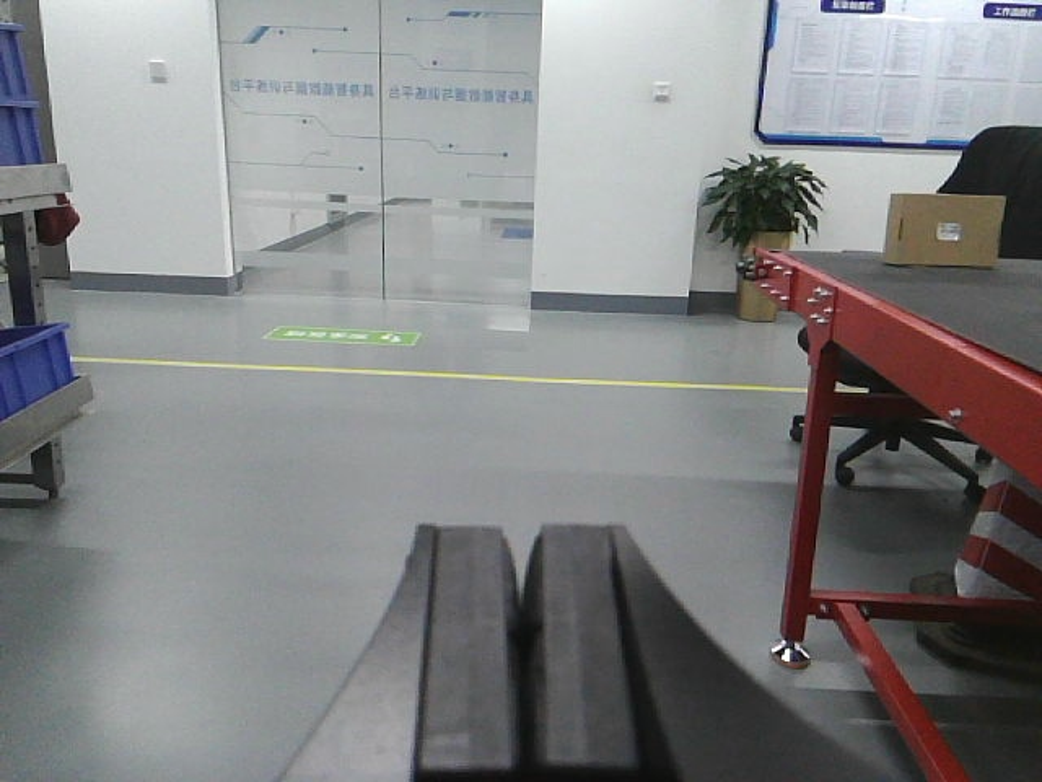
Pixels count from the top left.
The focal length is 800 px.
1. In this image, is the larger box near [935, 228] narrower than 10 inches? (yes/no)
yes
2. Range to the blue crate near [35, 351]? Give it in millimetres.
1901 millimetres
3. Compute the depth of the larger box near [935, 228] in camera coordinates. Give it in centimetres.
171.3 centimetres
